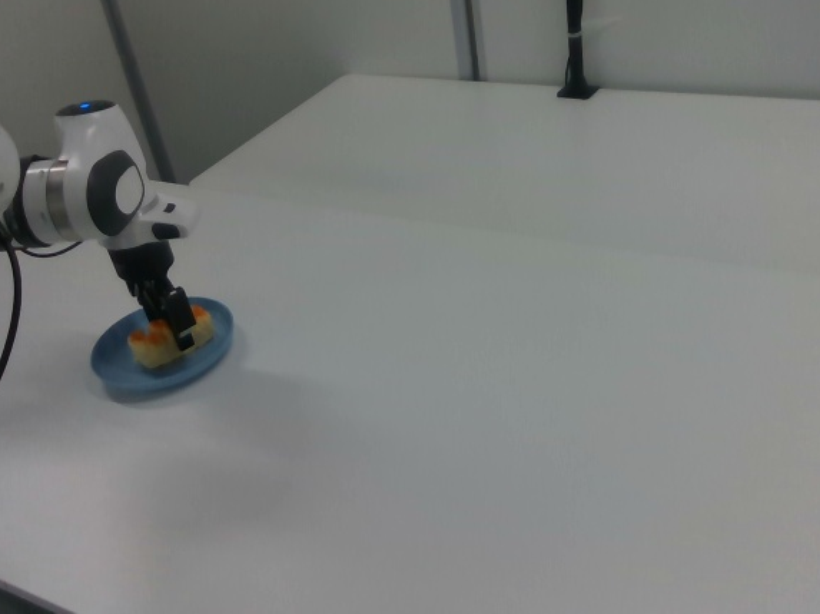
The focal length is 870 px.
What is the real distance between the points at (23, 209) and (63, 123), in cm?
11.6
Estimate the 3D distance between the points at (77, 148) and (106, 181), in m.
0.057
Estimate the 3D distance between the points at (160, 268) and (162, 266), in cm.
0.3
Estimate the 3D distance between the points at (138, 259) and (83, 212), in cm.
16.3
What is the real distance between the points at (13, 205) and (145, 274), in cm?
20.4
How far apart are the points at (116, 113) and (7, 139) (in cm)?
26.7
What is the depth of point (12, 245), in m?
1.000
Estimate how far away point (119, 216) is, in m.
0.995
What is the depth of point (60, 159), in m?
0.986
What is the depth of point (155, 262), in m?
1.134
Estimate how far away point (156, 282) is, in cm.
114.6
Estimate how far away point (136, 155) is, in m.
1.070
